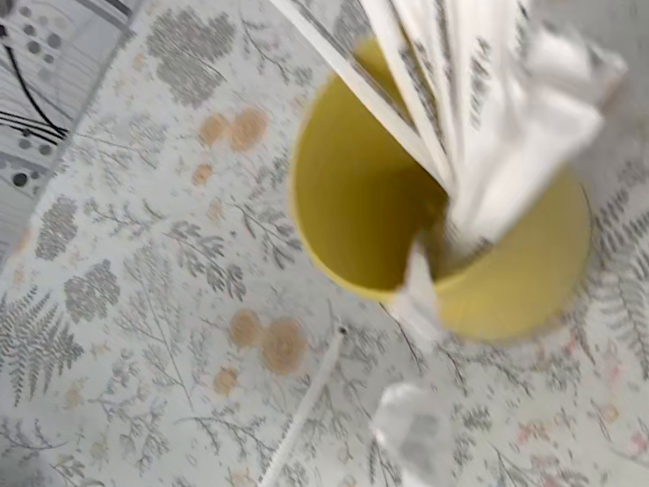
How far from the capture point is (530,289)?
253 millimetres

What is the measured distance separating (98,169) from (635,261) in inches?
19.61

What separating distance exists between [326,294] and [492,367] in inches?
5.29

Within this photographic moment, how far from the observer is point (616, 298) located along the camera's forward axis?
0.32 m

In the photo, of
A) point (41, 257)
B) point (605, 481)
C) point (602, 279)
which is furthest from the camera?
point (41, 257)

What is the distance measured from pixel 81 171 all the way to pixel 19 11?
6.69 inches

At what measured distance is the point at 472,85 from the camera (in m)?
0.23

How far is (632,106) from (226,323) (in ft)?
1.07

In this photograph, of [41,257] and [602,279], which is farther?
[41,257]

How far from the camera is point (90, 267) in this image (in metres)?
0.58

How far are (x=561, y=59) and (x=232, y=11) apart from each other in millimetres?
493

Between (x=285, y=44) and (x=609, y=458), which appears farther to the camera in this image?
(x=285, y=44)

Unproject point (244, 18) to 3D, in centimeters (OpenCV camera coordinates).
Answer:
(-6.5, -18.8, 56.2)

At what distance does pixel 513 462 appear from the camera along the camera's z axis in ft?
1.06

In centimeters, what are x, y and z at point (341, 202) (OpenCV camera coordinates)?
(1.1, -1.8, 28.9)

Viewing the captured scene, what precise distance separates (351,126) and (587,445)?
0.671ft

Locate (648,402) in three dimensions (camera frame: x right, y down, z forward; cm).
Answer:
(17.6, 8.0, 29.1)

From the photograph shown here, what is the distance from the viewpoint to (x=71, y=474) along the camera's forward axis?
1.711ft

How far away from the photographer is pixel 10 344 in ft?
2.02

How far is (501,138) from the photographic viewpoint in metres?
0.14

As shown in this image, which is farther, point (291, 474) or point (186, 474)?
point (186, 474)

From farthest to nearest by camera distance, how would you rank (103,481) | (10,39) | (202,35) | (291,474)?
(10,39)
(202,35)
(103,481)
(291,474)

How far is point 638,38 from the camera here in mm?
349
